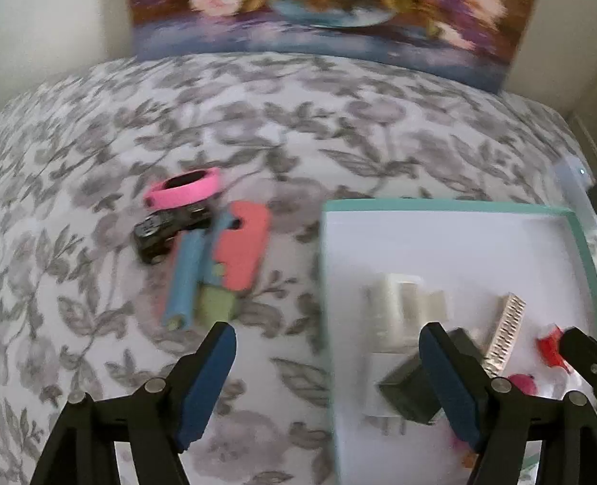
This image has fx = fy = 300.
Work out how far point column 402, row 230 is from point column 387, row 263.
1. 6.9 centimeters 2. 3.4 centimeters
2.

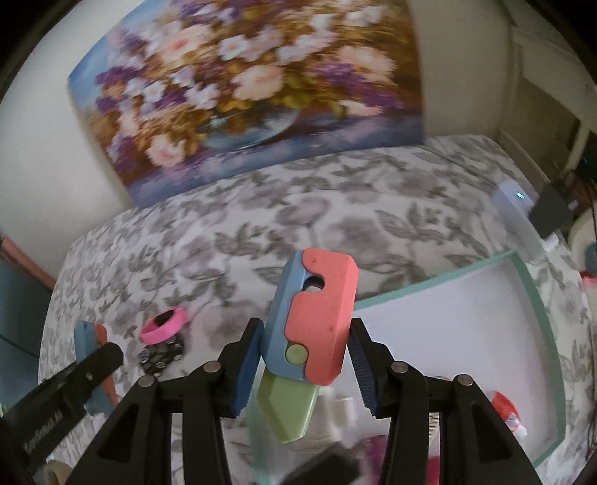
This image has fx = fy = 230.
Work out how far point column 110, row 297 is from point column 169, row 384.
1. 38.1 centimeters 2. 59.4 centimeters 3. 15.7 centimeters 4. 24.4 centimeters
1.

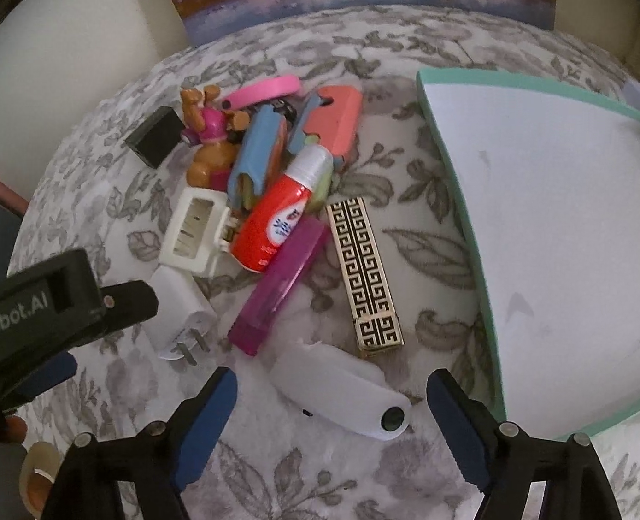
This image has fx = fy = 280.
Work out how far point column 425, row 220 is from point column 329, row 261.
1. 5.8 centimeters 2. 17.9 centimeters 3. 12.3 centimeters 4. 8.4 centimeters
1.

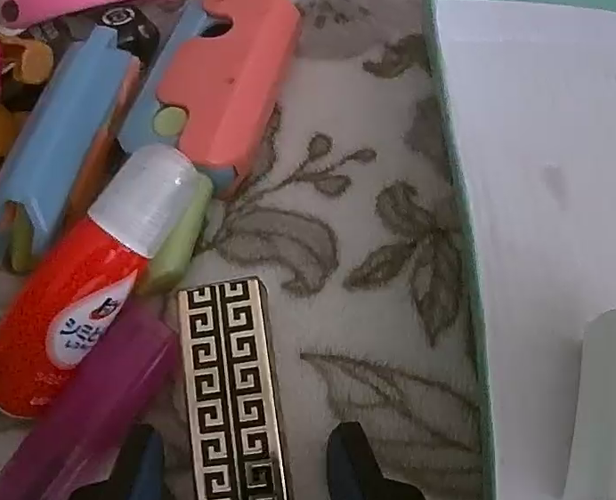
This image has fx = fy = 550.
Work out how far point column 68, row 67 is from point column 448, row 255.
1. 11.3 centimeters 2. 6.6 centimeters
1.

